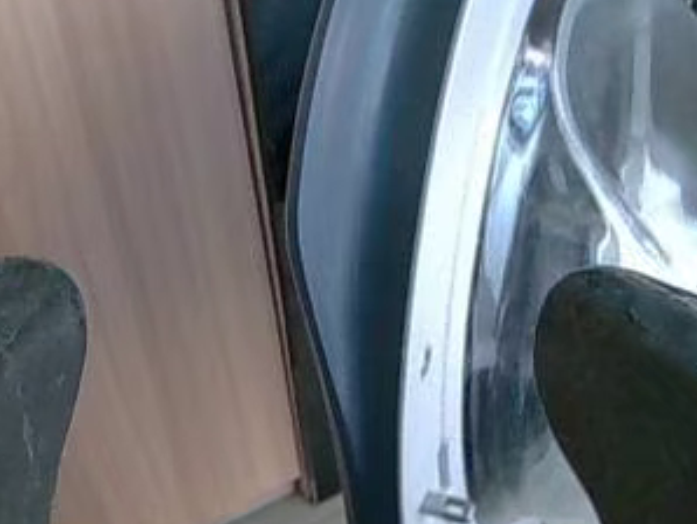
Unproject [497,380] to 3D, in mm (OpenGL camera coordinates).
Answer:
(65, -52, -426)

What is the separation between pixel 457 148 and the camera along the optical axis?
359mm

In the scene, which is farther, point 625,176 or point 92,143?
point 92,143

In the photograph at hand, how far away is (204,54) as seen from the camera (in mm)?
677

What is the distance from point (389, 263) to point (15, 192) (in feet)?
1.281

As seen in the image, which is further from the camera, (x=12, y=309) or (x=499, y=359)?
(x=499, y=359)

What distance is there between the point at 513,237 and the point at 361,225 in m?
0.099

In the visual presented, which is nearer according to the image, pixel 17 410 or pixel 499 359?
pixel 17 410

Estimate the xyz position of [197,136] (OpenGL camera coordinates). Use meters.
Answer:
(-0.114, 0.094, -0.703)

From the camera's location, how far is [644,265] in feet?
1.375

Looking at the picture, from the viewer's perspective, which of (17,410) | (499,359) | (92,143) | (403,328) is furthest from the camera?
(92,143)

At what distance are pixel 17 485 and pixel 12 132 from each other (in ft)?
1.932

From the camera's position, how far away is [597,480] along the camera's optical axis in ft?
0.318

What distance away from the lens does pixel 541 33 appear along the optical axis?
413 millimetres

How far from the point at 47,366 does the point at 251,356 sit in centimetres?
75.3

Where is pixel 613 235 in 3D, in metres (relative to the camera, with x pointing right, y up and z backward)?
(0.114, 0.012, -0.419)

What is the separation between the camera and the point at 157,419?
0.805 metres

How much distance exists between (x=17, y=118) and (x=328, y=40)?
360 millimetres

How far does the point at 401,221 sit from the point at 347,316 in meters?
0.039

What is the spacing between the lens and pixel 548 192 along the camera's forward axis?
0.412m

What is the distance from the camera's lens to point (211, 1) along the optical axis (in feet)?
2.172

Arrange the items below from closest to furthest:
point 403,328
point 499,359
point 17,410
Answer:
point 17,410 → point 403,328 → point 499,359

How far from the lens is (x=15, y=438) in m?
0.075
